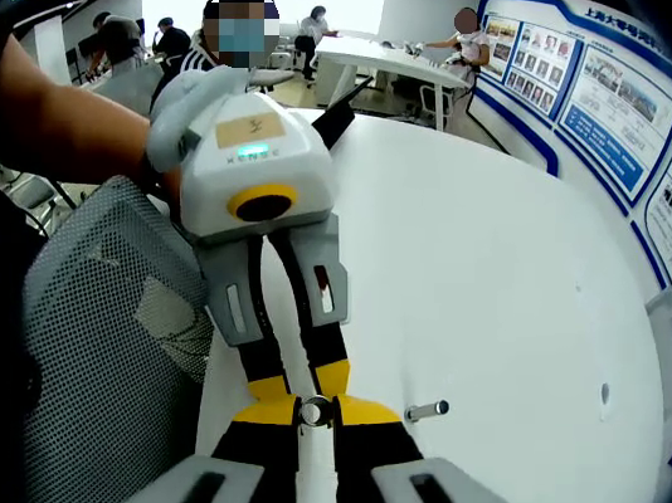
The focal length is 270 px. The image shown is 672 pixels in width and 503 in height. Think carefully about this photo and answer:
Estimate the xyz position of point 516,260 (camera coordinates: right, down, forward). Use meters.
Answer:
(0.292, 0.009, 0.357)

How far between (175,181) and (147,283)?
97 mm

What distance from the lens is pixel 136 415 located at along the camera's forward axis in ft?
0.454

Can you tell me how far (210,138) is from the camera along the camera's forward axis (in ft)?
0.278

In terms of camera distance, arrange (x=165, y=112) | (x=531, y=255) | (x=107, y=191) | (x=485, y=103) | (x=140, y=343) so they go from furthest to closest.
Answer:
1. (x=485, y=103)
2. (x=531, y=255)
3. (x=140, y=343)
4. (x=107, y=191)
5. (x=165, y=112)

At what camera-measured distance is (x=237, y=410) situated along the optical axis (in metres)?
0.188

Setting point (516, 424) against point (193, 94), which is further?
point (516, 424)

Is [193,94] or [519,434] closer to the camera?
[193,94]

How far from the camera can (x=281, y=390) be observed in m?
0.130

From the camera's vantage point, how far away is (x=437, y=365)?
0.239 m

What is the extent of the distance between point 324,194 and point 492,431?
283mm

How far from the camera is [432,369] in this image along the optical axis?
0.236 m

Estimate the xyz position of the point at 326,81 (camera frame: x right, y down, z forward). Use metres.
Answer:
(-0.062, -1.659, 2.196)

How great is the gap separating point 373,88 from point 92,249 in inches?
156.46

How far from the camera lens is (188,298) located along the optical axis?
23.1 cm

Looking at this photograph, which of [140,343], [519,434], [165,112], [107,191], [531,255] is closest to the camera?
[165,112]

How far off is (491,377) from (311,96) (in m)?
3.230

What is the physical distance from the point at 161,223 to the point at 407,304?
0.855 ft

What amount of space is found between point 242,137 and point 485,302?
32.5 centimetres

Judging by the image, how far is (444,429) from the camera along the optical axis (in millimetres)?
196

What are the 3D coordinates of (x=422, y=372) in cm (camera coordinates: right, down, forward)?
(8.7, 11.7, 23.3)

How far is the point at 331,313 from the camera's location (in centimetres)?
14.3

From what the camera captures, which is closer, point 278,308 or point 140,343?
point 140,343
